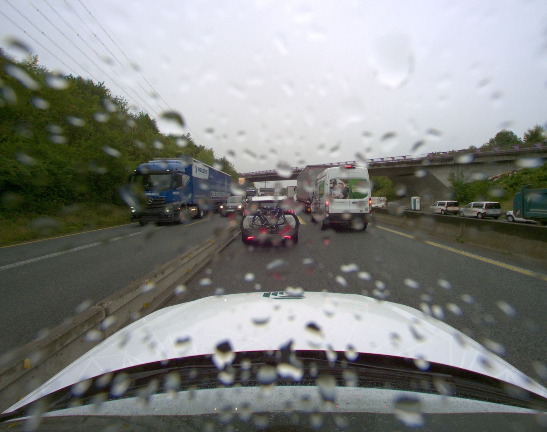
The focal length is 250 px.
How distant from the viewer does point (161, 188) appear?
1458cm

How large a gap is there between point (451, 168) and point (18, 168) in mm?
53229

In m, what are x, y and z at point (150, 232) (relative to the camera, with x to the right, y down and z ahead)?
(-5.43, 0.66, 11.60)

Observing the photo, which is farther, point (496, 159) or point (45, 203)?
point (496, 159)

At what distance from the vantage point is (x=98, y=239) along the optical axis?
990 centimetres

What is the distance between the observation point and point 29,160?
13237mm

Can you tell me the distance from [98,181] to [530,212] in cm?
2539

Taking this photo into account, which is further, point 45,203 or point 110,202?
point 110,202

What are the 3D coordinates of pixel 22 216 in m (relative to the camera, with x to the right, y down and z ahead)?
(-12.30, -0.03, 12.93)

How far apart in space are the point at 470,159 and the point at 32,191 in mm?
51987

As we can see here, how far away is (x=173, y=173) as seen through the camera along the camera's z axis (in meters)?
14.9

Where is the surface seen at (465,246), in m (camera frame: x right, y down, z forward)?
(5.77, 0.87, 7.59)

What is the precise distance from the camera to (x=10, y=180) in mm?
11783

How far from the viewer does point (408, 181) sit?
2170 inches

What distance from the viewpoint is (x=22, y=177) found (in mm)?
12775

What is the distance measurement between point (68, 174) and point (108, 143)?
357 cm

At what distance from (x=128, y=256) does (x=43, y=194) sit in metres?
12.2

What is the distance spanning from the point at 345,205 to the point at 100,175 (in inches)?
749

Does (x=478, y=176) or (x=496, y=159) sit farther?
(x=478, y=176)

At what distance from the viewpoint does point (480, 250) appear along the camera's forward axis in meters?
6.96

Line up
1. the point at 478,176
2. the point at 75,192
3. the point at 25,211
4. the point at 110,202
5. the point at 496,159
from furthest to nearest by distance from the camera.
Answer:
the point at 478,176, the point at 496,159, the point at 110,202, the point at 75,192, the point at 25,211

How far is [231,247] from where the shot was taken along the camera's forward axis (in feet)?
24.8

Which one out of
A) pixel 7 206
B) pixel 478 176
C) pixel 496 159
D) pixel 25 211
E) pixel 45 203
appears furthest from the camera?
pixel 478 176
